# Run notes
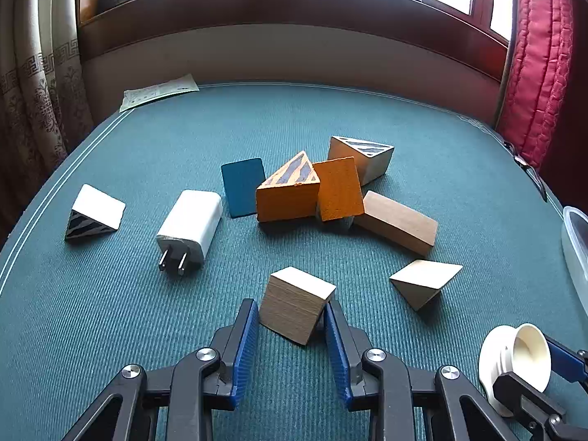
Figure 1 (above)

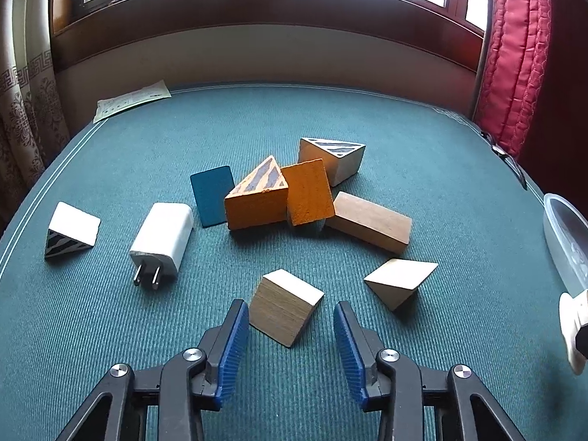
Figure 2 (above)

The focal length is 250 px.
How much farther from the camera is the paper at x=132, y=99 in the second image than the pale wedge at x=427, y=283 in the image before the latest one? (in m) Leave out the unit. 0.213
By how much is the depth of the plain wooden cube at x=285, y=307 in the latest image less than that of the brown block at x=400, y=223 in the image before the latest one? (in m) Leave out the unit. 0.041
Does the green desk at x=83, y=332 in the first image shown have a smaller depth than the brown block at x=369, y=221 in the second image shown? yes
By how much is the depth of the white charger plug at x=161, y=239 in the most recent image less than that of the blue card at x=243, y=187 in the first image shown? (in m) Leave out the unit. 0.038
